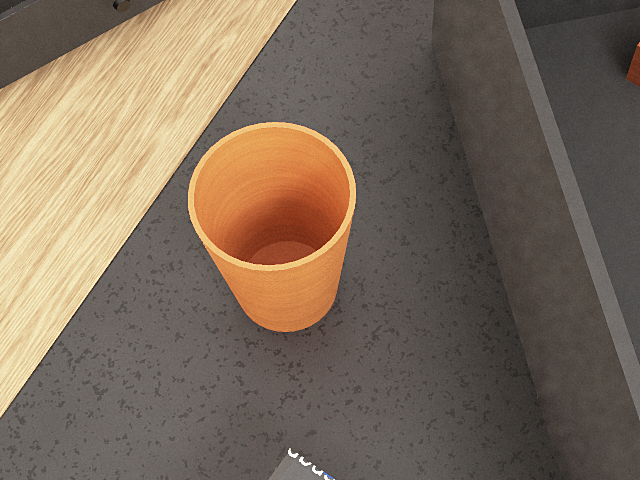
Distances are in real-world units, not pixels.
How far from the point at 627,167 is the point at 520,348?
0.133 meters

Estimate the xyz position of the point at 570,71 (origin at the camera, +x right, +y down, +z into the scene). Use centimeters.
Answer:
(15.5, -10.5, 72.8)

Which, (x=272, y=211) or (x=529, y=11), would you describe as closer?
(x=272, y=211)

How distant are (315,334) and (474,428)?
0.103m

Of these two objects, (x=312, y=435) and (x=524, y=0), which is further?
(x=524, y=0)

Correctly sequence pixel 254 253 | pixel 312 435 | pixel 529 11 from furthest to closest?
1. pixel 529 11
2. pixel 254 253
3. pixel 312 435

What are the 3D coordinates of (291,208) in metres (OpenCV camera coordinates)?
(-0.016, -0.018, 0.654)

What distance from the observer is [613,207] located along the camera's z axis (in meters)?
0.685

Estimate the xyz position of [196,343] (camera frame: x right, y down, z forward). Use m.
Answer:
(-0.070, 0.058, 0.662)

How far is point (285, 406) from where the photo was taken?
0.644m

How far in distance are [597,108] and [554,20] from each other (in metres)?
0.067

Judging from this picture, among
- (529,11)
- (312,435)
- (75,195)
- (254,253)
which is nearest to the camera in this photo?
(312,435)

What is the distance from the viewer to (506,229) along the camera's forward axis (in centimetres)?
63.3

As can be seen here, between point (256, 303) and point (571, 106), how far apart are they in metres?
0.241

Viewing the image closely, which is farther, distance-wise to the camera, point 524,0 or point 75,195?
point 75,195

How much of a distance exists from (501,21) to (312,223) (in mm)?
168

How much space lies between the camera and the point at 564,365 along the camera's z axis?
563 mm

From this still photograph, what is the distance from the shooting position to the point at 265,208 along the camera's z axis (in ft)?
2.141

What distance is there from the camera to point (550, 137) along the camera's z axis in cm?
51.5

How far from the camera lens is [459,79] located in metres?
0.680

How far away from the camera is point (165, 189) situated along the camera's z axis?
70.7 cm

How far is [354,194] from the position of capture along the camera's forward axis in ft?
1.886

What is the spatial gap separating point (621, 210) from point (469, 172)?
0.091 meters
